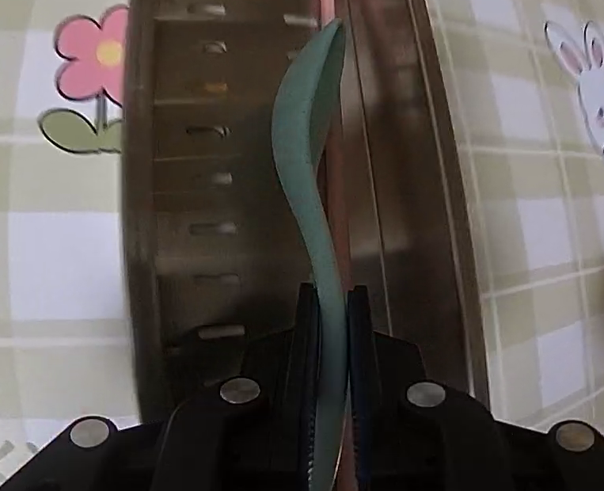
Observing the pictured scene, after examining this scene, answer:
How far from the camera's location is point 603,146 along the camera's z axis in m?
0.237

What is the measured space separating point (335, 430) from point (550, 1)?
27.0 cm

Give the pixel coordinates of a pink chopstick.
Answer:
(340, 201)

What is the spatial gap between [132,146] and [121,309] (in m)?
0.055

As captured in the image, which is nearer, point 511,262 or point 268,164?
point 268,164

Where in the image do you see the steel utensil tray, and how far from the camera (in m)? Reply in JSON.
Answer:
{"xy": [145, 138], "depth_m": 0.107}

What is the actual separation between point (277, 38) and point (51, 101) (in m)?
0.085

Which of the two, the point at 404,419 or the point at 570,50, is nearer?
the point at 404,419

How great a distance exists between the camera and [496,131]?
7.95 inches

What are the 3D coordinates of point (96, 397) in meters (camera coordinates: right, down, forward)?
(-0.060, 0.047, 0.131)

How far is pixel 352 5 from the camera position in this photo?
0.177 meters

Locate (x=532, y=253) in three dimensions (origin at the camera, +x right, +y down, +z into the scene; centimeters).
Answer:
(10.2, 0.6, 20.0)

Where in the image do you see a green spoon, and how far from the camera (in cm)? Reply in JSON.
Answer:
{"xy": [309, 154], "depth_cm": 11.4}

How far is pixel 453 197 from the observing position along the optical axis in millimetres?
137

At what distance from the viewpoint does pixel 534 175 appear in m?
0.208

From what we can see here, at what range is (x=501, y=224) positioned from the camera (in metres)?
0.195

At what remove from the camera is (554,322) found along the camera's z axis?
7.86 inches

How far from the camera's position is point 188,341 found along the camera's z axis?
0.471ft

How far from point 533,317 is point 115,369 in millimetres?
167
